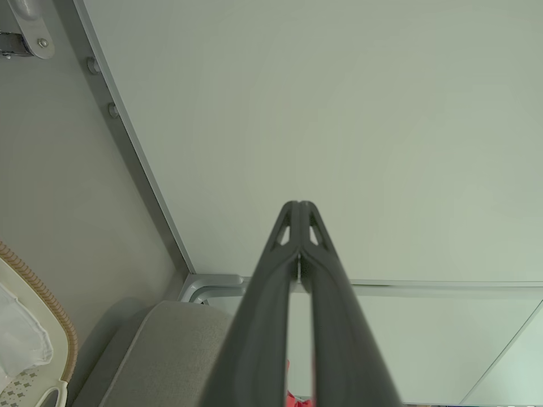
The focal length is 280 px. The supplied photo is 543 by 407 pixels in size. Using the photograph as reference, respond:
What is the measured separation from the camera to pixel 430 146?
21.41 inches

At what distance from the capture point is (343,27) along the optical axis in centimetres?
45.1

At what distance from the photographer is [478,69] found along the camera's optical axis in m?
0.442

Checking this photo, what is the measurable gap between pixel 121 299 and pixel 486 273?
0.985 meters

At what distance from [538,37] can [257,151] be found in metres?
0.551

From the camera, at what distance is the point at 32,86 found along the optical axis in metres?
0.491

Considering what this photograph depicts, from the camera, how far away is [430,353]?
3.269 feet

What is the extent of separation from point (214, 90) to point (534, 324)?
3.793 ft

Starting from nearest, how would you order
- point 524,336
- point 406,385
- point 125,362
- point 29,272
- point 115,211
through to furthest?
point 29,272 → point 125,362 → point 115,211 → point 524,336 → point 406,385

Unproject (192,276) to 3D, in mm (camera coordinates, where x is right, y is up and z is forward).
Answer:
(-263, -244, 945)

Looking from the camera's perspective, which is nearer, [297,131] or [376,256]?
[297,131]

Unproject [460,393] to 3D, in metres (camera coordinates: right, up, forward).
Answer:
(0.837, -0.848, 1.146)

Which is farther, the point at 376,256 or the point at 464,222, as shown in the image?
the point at 376,256

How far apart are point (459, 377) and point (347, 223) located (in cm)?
95.2

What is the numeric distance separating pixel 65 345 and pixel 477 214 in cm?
84.2

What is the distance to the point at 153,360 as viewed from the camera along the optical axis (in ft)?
1.911

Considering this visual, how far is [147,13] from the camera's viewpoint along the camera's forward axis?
0.491 meters

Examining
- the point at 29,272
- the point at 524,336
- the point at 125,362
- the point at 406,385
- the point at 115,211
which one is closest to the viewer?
the point at 29,272

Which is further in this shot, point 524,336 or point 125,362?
point 524,336

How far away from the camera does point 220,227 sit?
30.93 inches

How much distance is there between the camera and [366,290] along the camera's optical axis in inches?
33.38

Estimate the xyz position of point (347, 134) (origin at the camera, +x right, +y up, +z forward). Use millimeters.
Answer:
(161, 146, 567)

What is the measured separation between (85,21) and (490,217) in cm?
96.8
